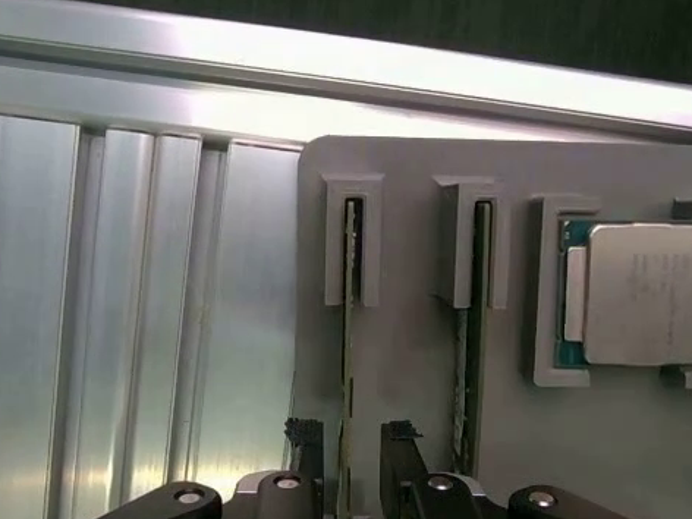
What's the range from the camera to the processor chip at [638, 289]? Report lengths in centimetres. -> 17.4
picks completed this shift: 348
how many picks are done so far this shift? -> 348 picks have been completed this shift.
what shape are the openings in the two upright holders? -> Narrow vertical slots.
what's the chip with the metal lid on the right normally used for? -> It runs a computer's instructions and calculations.
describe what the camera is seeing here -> A gripper's two fingers straddle a thin board held upright in a grey fixture, with a second board and a metal-lidded chip to the right and ribbed metal surfaces to the left.
